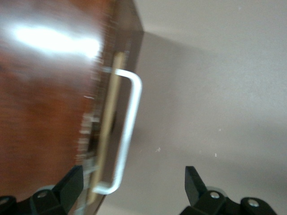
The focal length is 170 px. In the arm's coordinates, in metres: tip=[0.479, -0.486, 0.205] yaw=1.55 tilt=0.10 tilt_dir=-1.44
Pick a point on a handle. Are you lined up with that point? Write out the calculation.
Handle: at (128, 130)
Where the gripper would land: (150, 128)
Gap right in the picture ~ -0.016 m
Gap up in the picture ~ 0.031 m
Picture right, in the arm's axes = (cos(yaw), sin(yaw)) = (cos(1.55), sin(1.55)) = (0.021, 1.000)
Picture up, in the arm's axes = (-sin(yaw), cos(yaw)) = (-1.000, 0.021)
Move = gap right * picture right + gap up * picture up = -0.016 * (0.021, 1.000) + 0.031 * (-1.000, 0.021) = (-0.031, -0.015) m
Target = tip + move = (0.479, -0.486) + (-0.031, -0.015) = (0.448, -0.501) m
Distance to move = sqrt((-0.031)**2 + (-0.015)**2) = 0.034 m
Lined up (within 0.02 m)? 0.034 >= 0.02, so no
